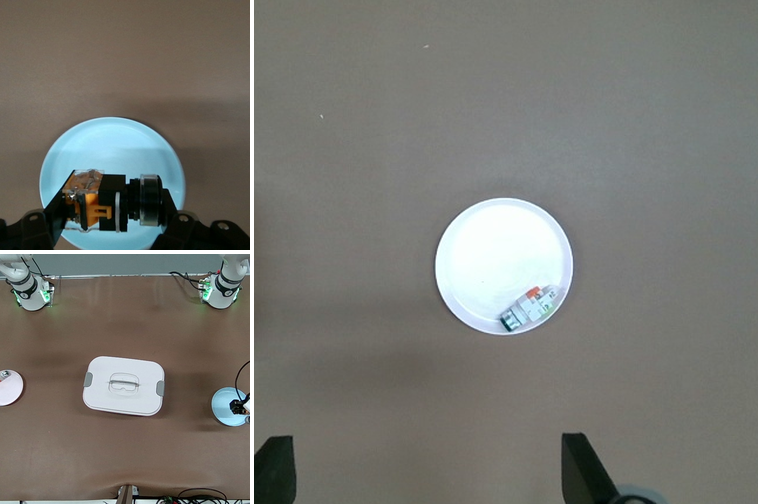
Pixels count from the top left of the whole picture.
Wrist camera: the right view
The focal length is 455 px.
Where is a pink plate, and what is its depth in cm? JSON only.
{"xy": [490, 255], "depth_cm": 62.4}
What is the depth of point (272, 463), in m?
0.132
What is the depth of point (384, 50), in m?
0.600
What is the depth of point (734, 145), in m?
0.599
